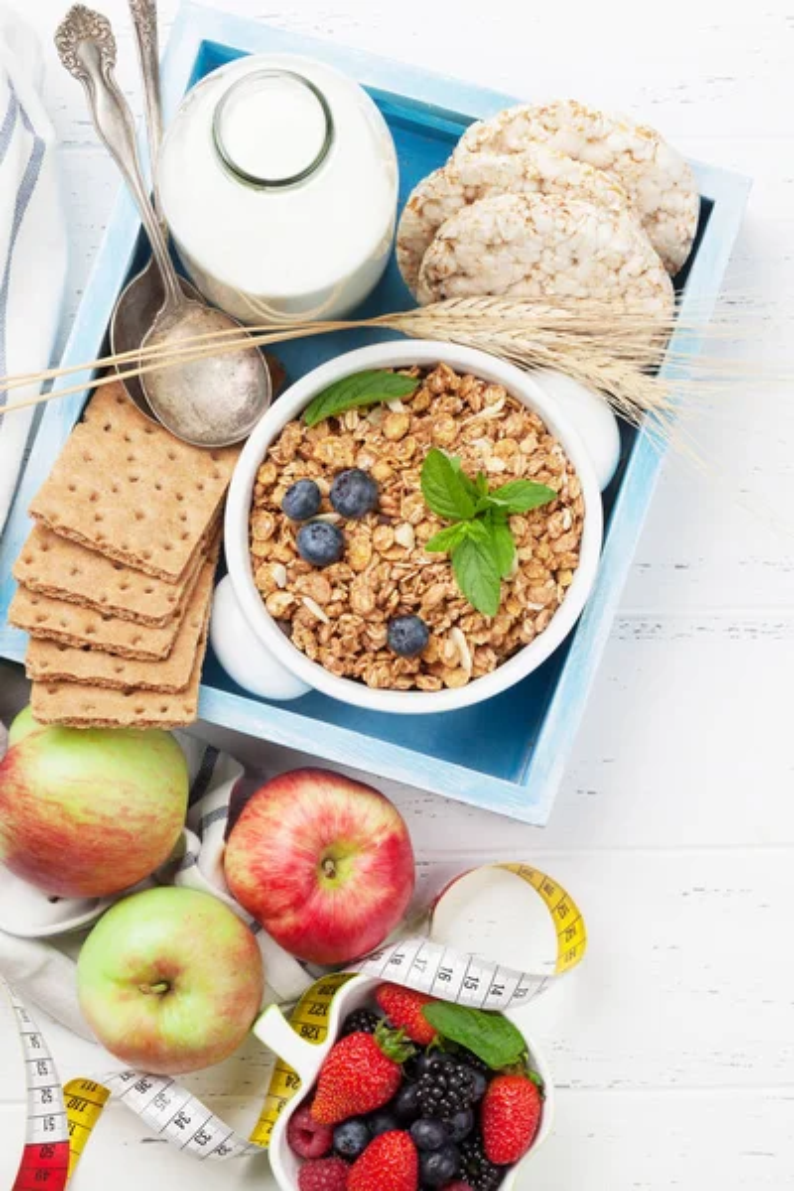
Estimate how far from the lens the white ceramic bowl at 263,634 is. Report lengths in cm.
75.6 centimeters from the camera.

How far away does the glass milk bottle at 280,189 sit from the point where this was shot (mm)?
The glass milk bottle at 280,189 sits about 696 millimeters away.

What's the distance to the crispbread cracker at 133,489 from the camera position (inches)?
Its depth is about 30.4 inches.

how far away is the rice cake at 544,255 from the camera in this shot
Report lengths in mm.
Its depth is about 747 millimeters.

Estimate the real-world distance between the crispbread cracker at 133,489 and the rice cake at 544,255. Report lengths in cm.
Straight line: 18.2 centimeters.

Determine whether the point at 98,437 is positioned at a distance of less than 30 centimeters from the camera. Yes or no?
no

